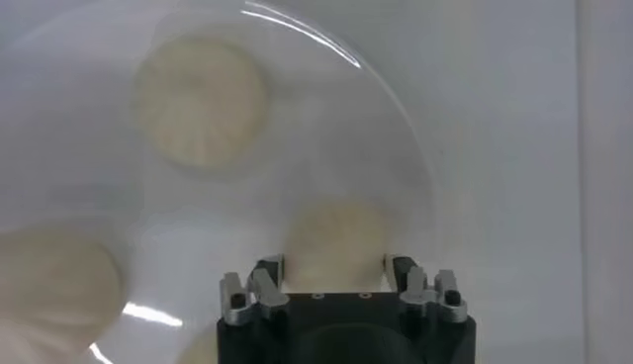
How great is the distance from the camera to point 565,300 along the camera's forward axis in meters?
0.300

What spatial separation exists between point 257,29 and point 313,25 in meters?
0.047

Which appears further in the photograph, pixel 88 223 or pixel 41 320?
pixel 88 223

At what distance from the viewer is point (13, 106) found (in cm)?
18.4

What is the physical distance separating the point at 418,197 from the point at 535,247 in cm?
12.9

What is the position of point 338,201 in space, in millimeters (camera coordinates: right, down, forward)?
(14, 10, 238)

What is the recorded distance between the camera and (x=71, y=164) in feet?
0.653

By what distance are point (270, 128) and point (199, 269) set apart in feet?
0.355

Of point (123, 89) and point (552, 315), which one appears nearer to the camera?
point (123, 89)

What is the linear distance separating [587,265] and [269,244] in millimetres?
296

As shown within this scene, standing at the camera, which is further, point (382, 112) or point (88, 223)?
point (382, 112)

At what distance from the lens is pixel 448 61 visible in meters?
0.271

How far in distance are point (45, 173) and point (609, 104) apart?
1.480ft

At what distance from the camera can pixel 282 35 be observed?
0.221 m

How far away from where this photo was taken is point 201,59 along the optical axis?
210 mm

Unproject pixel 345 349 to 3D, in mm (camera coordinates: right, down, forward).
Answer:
(10, 63, 126)

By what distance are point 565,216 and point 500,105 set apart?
121 mm

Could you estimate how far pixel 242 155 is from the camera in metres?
0.225

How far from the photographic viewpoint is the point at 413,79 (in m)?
0.263

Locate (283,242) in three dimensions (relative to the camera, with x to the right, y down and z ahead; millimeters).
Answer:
(-25, 39, 233)

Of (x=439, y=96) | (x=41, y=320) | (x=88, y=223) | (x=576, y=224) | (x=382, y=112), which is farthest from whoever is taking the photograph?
(x=576, y=224)

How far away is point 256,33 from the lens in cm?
21.8

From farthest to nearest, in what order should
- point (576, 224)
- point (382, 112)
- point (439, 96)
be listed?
point (576, 224), point (439, 96), point (382, 112)
